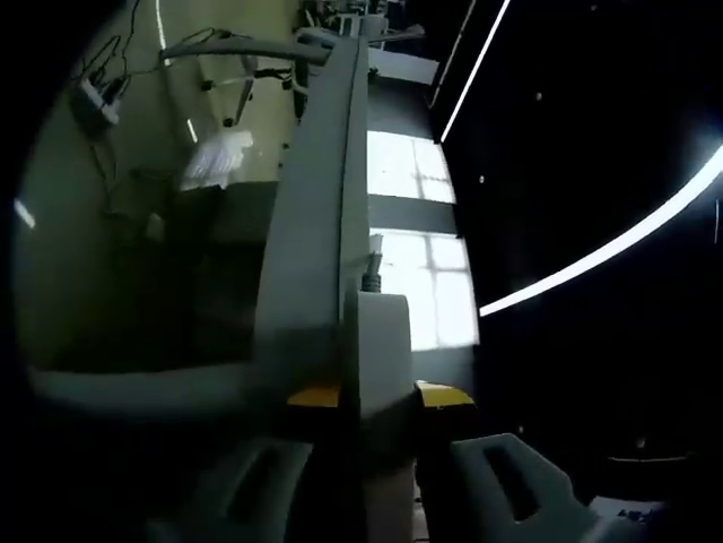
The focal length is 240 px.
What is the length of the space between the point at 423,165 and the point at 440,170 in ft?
1.089

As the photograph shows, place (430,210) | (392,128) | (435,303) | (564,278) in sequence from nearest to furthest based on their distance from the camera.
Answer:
(564,278) < (435,303) < (430,210) < (392,128)

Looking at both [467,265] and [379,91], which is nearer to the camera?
[467,265]

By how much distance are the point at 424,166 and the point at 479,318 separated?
2.738 m

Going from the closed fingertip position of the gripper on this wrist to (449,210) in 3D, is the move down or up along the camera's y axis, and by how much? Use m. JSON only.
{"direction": "up", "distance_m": 1.016}

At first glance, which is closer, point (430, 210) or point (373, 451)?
point (373, 451)

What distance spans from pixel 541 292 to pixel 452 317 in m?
1.372

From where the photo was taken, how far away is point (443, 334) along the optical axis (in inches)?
112.89

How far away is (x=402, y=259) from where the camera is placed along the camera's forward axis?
315.8 cm

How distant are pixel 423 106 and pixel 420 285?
423.2 centimetres

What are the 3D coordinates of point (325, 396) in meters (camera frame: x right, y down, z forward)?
(-0.018, 0.046, 0.077)

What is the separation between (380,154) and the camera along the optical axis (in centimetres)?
383.8

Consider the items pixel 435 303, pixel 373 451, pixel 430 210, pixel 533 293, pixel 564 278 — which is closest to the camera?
pixel 373 451

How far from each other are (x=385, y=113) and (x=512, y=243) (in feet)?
11.875

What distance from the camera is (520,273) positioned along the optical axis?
100.98 inches

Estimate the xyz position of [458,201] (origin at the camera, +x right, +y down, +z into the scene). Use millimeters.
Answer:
(1355, -1155, 3643)

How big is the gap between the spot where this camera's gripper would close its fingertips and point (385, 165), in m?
4.080

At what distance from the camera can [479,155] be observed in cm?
321.1

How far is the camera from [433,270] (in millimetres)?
3178

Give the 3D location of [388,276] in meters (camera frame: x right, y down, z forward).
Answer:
(0.153, 0.059, 3.034)

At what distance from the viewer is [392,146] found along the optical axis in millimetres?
3978

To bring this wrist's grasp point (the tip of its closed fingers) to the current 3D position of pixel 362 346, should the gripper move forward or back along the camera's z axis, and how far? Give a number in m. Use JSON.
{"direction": "back", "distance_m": 0.039}

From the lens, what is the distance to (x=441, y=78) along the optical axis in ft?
12.489

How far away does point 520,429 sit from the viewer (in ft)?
6.820

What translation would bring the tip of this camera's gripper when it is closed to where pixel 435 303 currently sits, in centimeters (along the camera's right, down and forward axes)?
(77.5, 36.3, 287.9)

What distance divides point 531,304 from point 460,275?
1.168 metres

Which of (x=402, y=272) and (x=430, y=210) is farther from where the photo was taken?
(x=430, y=210)
